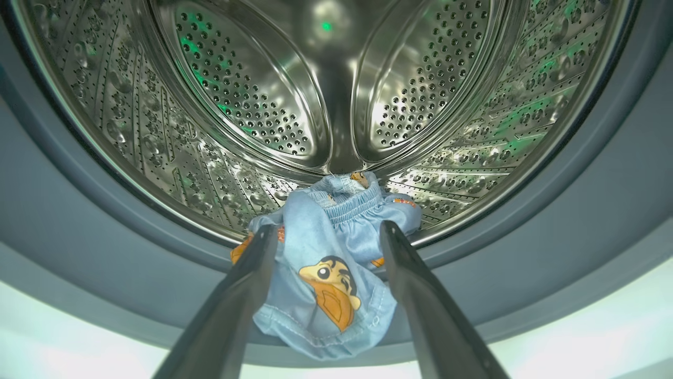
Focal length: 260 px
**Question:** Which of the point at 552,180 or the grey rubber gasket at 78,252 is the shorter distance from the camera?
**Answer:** grey rubber gasket at 78,252

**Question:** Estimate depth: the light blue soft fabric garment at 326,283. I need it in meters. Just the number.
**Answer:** 0.168

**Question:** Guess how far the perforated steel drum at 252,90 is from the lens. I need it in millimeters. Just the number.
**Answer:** 450

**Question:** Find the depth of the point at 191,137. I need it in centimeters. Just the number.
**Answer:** 41.7

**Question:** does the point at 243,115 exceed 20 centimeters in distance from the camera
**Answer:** yep

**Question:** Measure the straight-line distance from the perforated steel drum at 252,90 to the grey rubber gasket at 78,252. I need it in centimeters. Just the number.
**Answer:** 37.3

